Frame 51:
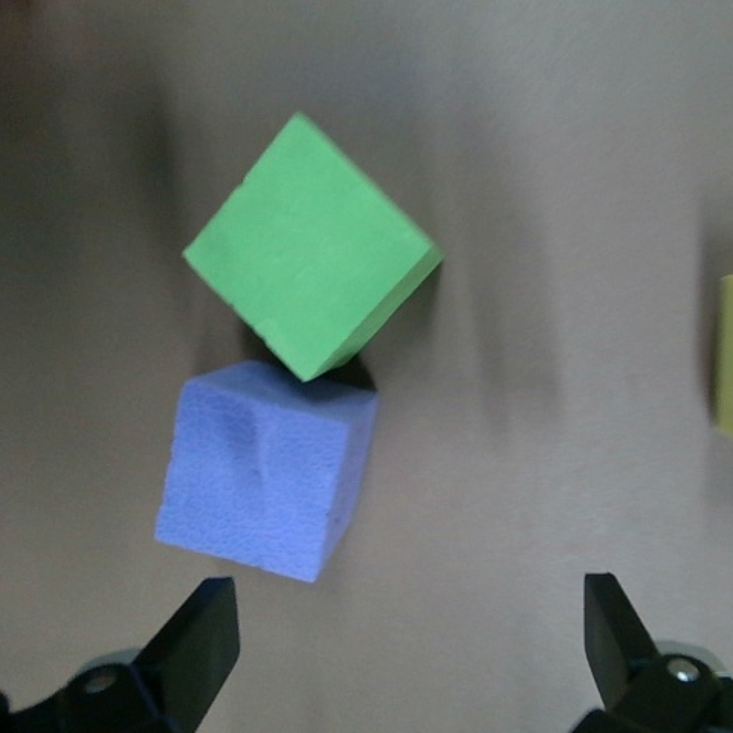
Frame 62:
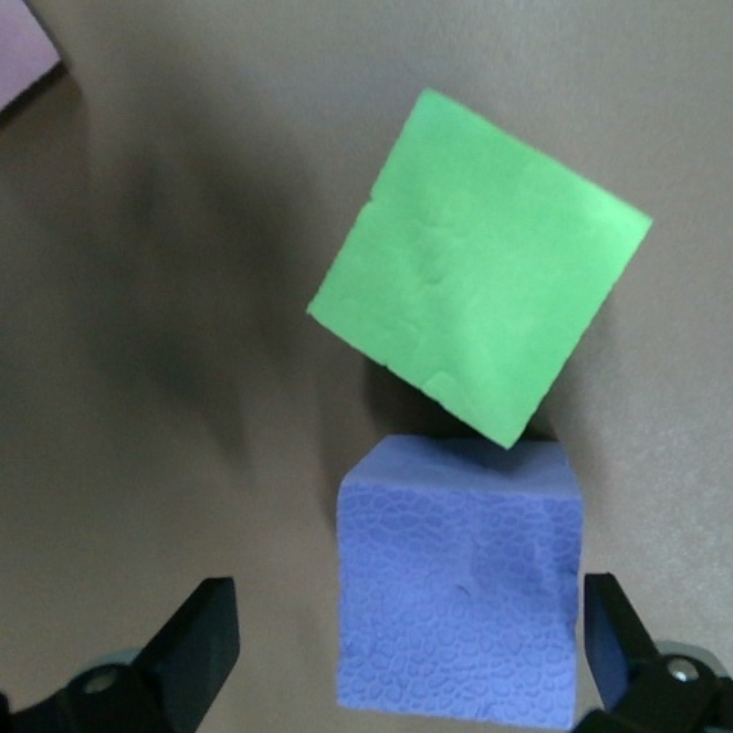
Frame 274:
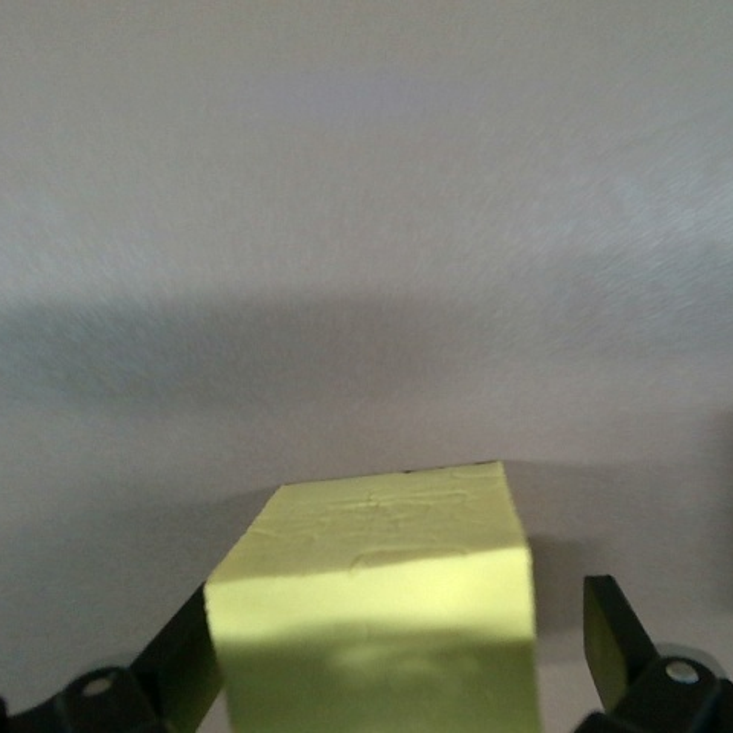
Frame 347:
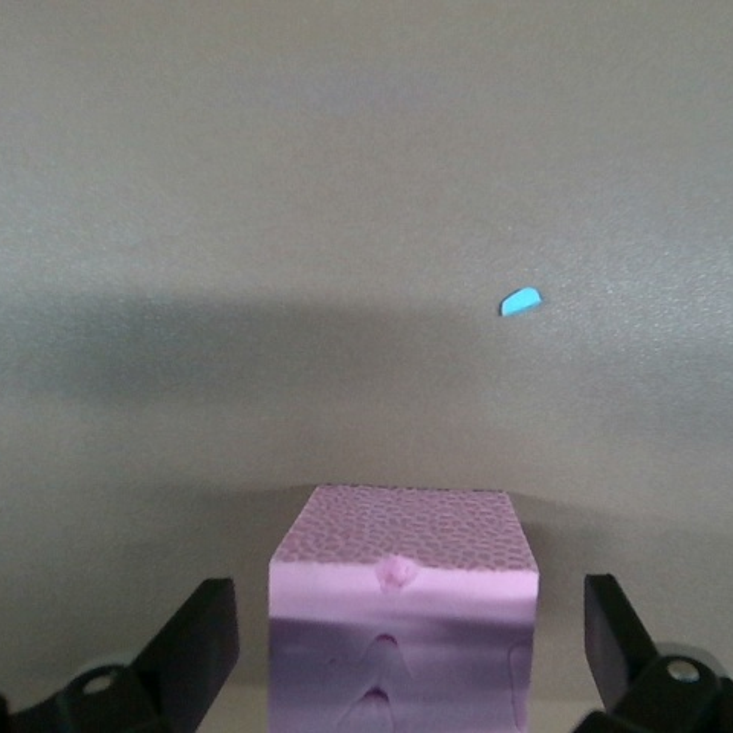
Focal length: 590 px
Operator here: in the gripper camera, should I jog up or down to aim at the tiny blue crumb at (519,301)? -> up
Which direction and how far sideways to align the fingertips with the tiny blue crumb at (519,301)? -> 1.3 in right
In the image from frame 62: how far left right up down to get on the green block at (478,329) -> 0.7 in right; 2.8 in up
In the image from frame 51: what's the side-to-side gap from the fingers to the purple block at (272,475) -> 1.9 in left
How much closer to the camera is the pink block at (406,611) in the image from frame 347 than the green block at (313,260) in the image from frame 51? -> 2.2 in
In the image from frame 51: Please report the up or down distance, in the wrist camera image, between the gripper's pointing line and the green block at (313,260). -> 3.6 in up
